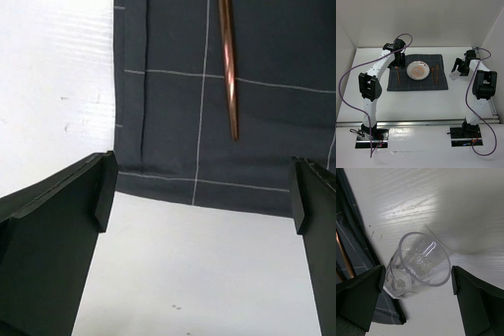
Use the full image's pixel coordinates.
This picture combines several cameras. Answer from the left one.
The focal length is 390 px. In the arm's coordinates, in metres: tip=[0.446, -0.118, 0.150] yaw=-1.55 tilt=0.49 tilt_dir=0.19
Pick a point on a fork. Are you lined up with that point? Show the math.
Fork: pixel (222, 8)
Where the gripper would land: (225, 72)
Offset right in the picture: about -0.002 m
Offset up in the picture: about 0.043 m
Picture right, in the arm's axes = (cos(yaw), sin(yaw)) = (cos(-1.55), sin(-1.55)) = (0.021, -1.000)
Picture up, in the arm's axes = (-sin(yaw), cos(yaw)) = (1.000, 0.021)
Move = offset right * picture right + offset up * picture up = -0.002 * (0.021, -1.000) + 0.043 * (1.000, 0.021) = (0.043, 0.003) m
New position = tip + move = (0.446, -0.118) + (0.043, 0.003) = (0.489, -0.115) m
Distance to move = sqrt(0.043^2 + 0.003^2) = 0.043 m
Lined up (within 0.02 m)? 0.043 >= 0.02, so no
